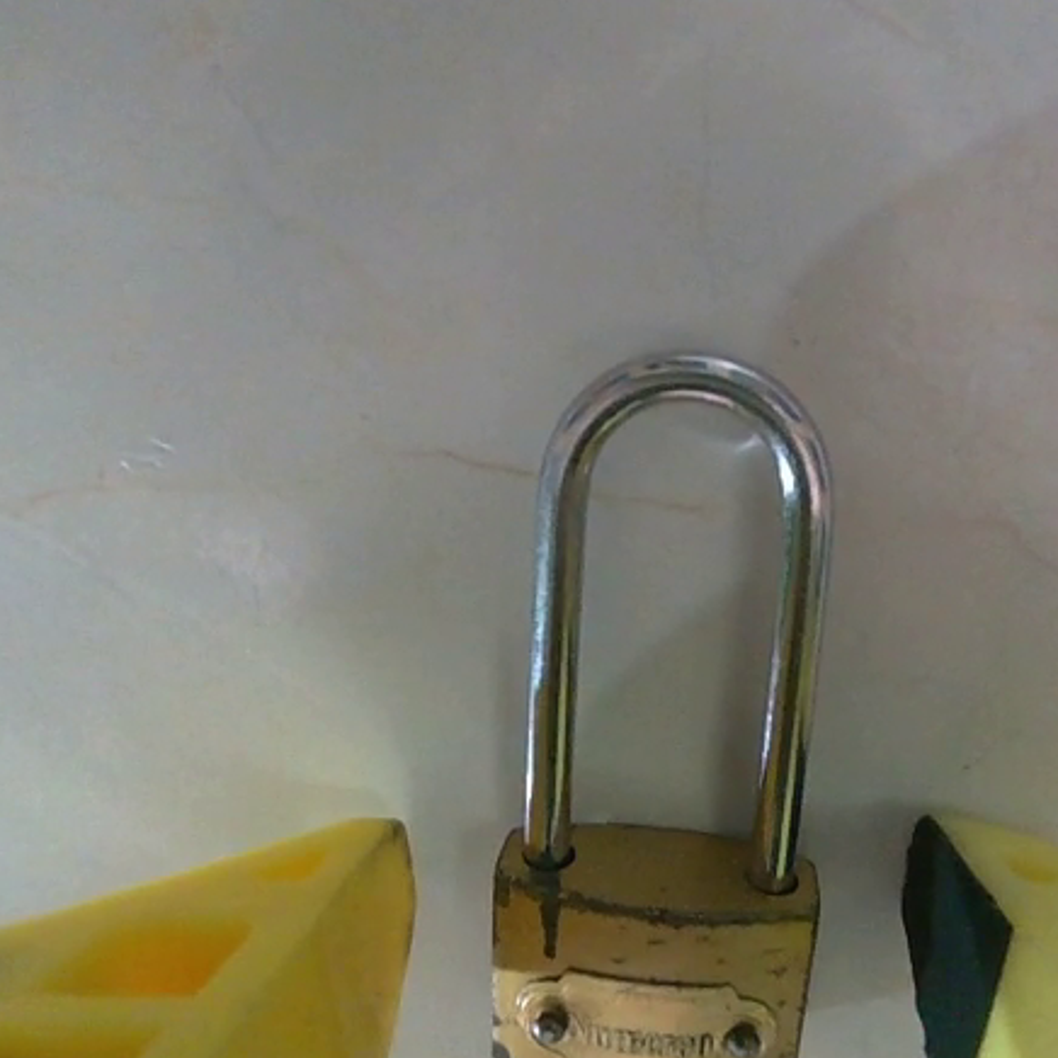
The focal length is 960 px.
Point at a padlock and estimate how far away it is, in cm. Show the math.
Location: (651, 950)
Opposite edges: (530, 729), (807, 736)
Apparent size = √((807 - 530)² + (736 - 729)²) = 277 px
Physical size ≈ 2.5 cm
Distance from the camera = focal length × physical size / apparent size = 960 × 2.5 / 277 = 8.7 cm
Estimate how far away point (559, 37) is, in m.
0.074
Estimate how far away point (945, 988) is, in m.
0.084
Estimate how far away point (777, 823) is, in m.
0.088
